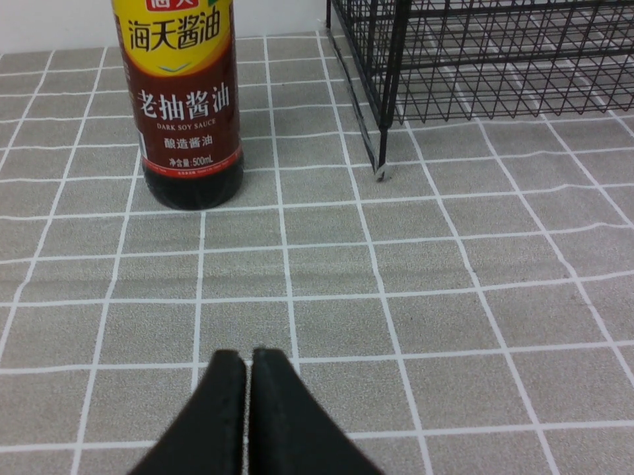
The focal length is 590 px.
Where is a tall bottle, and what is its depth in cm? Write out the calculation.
Location: (187, 106)
Edges: (132, 106), (237, 99)
Size in the image = √((237 - 132)² + (106 - 99)²) = 105 px
Physical size ≈ 5.9 cm
Distance = focal length · physical size / size in the image = 590 · 5.9 / 105 = 33.2 cm
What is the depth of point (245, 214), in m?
0.366
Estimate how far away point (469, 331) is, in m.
0.289
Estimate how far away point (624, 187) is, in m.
0.364
